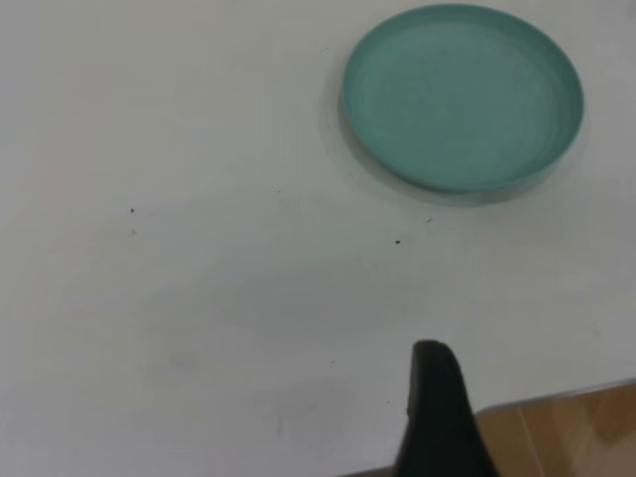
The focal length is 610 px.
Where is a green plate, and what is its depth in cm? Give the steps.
Position in the image: (462, 98)
Opposite edges: (343, 98), (582, 98)
Span in pixels = 582 - 343 = 239 px
Physical span: about 19.9 cm
Distance = focal length * physical span / span in pixels = 610 * 19.9 / 239 = 50.8 cm
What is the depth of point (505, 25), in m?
0.545
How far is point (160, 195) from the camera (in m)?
0.490
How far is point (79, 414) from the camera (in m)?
0.414
